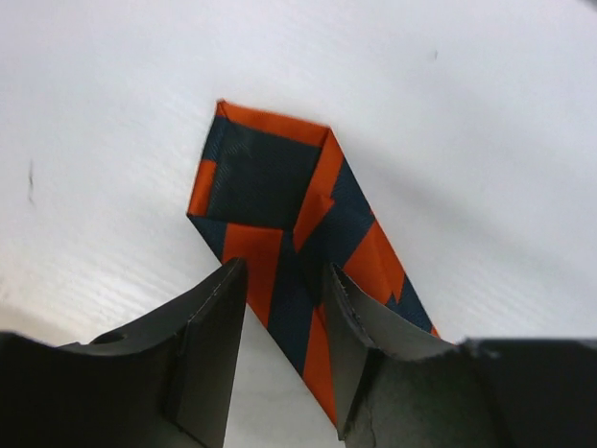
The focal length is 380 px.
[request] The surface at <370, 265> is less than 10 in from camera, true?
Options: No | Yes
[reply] Yes
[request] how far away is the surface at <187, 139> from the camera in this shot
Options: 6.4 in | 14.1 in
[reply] 6.4 in
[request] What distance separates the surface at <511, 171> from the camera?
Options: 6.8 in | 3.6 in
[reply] 6.8 in
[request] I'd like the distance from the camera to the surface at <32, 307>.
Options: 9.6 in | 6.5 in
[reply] 6.5 in
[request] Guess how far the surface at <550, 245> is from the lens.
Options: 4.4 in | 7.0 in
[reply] 7.0 in
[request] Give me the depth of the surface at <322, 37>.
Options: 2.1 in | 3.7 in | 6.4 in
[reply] 6.4 in
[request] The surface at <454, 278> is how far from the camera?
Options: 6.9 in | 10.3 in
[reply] 6.9 in
